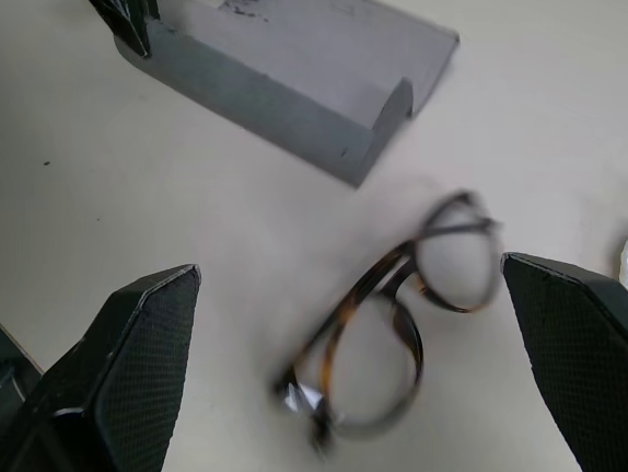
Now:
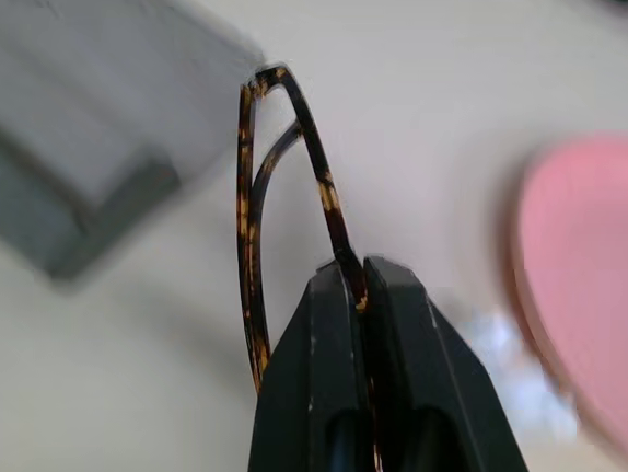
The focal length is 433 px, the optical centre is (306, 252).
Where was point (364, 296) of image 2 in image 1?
on the gripper
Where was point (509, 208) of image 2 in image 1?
out of view
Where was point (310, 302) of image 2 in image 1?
on the gripper
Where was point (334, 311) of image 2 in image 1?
on the gripper
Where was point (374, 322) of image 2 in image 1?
on the gripper
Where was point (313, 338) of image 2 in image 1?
on the gripper
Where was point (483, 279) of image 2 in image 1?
out of view
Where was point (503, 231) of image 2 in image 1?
out of view
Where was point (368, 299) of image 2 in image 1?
on the gripper
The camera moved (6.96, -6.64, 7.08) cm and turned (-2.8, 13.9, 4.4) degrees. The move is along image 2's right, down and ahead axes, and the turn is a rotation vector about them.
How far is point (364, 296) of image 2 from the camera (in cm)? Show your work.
Same point in image 1: it moves with the camera, so can't triangulate
Estimated depth ≈ 8.3 cm
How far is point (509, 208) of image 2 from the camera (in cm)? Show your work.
Same point in image 1: out of view, so can't triangulate
Estimated depth ≈ 22.9 cm
